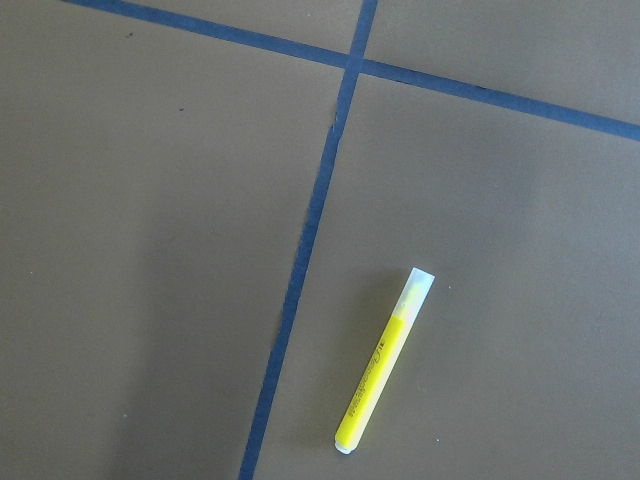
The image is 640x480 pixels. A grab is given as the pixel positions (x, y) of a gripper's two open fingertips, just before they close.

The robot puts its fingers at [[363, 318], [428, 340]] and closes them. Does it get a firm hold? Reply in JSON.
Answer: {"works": true}

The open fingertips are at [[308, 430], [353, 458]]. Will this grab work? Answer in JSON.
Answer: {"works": false, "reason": "slips"}

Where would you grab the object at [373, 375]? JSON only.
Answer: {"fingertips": [[361, 342], [406, 369]]}

